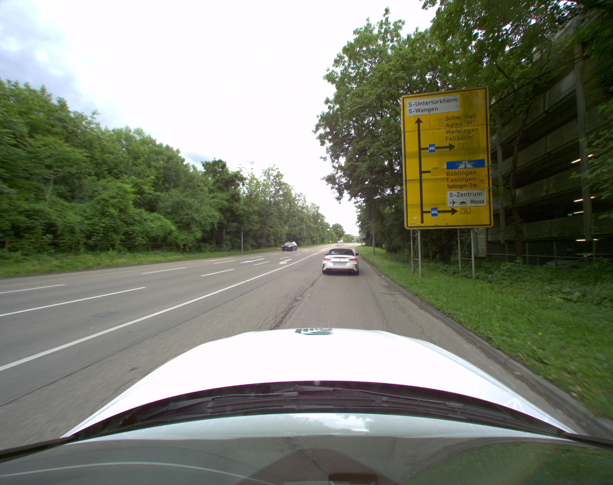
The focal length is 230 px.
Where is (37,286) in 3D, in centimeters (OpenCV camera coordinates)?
(-941, 155, 789)

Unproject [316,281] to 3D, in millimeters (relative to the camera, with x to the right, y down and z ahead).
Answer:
(219, 1621, 9274)

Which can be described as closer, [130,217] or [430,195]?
[430,195]

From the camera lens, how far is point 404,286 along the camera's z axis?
7518mm

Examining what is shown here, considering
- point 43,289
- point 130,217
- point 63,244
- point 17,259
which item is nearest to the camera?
point 43,289

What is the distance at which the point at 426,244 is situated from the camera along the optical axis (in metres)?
15.4

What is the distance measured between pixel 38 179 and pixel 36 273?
780cm

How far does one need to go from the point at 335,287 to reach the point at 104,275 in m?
11.0

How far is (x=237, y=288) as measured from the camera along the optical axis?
7771 millimetres

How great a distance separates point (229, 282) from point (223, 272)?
128 inches

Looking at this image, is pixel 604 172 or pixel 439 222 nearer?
pixel 604 172

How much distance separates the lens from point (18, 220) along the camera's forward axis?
10813mm

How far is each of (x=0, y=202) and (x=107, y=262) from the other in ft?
15.8

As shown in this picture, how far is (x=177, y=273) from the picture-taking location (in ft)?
38.6

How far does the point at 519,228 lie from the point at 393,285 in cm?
961

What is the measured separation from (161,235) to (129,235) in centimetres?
225

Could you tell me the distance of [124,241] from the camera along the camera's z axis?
16.6m

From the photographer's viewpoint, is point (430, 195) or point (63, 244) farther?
point (63, 244)

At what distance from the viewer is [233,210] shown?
28.5 m

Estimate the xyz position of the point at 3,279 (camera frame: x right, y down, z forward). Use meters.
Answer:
(-12.16, 1.51, 9.07)

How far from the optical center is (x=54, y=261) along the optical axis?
1175 cm

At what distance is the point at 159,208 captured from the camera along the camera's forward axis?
21.2 meters

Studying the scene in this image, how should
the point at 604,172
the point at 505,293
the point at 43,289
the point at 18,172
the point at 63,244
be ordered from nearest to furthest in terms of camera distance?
the point at 604,172, the point at 505,293, the point at 43,289, the point at 18,172, the point at 63,244
